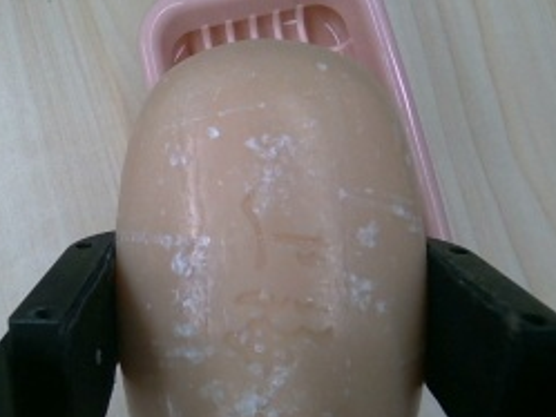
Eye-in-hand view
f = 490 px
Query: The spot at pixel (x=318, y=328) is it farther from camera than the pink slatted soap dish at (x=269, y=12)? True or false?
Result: false
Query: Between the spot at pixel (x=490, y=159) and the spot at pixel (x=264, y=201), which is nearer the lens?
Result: spot at pixel (x=264, y=201)
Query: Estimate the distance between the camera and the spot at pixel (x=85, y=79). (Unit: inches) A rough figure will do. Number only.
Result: 7
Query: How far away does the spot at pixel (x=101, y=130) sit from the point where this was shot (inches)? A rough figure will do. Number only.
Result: 7
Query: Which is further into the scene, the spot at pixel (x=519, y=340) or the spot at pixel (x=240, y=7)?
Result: spot at pixel (x=240, y=7)
